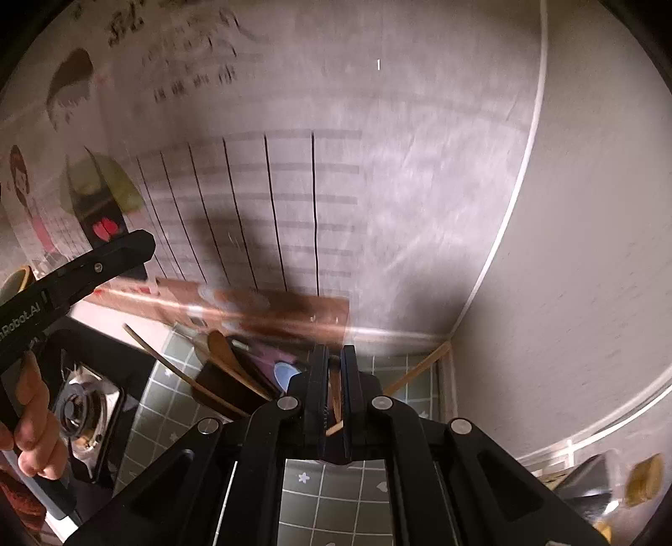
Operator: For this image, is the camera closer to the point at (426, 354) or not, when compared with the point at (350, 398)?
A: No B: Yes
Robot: A
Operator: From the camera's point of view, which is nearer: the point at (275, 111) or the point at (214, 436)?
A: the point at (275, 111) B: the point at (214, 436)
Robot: B
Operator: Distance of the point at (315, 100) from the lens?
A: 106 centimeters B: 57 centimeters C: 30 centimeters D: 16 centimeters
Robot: D
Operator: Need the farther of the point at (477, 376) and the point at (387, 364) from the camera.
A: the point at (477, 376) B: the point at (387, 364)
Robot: B
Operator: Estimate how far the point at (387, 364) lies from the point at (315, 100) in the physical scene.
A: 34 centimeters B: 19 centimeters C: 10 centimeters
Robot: A
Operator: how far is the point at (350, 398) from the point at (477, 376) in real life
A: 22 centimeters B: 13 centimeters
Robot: A
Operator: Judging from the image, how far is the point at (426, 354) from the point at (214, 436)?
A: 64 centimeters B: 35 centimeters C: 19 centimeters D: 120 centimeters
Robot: B
